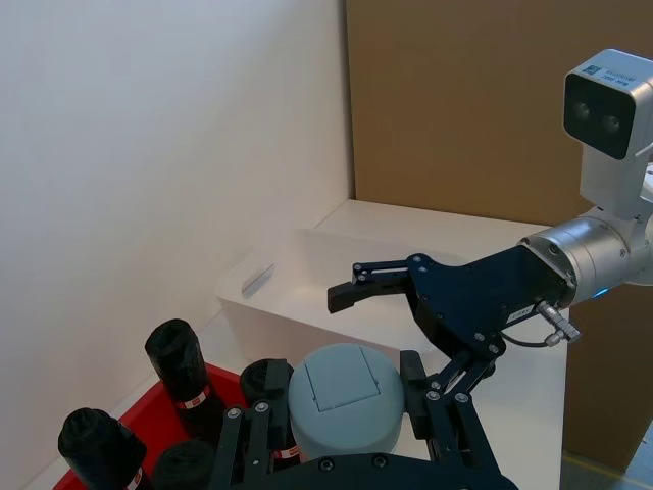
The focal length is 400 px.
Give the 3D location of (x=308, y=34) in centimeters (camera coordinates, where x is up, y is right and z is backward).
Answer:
(38.9, -3.7, -75.9)

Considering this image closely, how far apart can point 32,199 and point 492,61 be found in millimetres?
747

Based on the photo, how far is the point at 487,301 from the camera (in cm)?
25.6

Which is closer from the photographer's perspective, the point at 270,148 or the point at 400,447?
the point at 400,447

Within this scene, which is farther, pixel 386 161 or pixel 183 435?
pixel 386 161

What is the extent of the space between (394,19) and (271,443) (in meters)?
0.829

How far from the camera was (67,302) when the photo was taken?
0.436 meters

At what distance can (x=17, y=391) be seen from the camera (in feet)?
1.331

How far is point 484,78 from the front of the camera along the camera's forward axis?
75.7cm

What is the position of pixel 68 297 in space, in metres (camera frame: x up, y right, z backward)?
(-0.064, -0.284, -0.437)

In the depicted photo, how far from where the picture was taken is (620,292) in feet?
2.692

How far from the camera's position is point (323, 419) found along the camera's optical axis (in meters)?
0.167

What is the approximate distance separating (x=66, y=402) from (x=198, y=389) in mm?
187

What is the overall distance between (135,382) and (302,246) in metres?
0.304

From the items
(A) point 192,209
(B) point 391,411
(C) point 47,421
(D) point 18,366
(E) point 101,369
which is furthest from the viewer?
(A) point 192,209

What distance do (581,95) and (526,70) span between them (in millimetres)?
601

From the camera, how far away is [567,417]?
1.016 m

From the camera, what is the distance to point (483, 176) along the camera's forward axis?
0.837 m

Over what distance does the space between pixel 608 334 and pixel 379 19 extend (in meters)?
0.830

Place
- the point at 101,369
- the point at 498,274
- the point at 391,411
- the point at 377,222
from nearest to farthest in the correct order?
the point at 391,411, the point at 498,274, the point at 101,369, the point at 377,222

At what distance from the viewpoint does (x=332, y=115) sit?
888 millimetres

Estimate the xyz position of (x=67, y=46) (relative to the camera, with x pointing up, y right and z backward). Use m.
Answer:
(0.192, -0.259, -0.396)

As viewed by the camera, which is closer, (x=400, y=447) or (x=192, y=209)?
(x=400, y=447)
